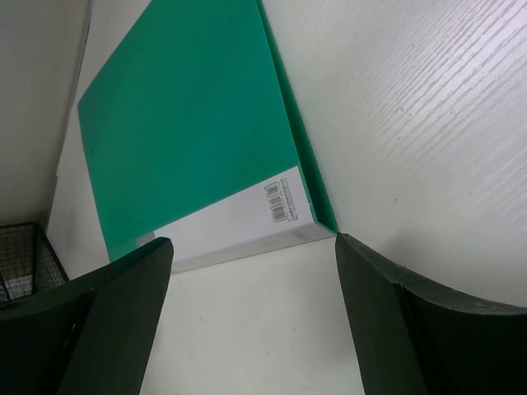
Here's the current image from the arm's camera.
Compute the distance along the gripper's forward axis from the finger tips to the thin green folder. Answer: about 0.13 metres
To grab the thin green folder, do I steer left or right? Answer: left
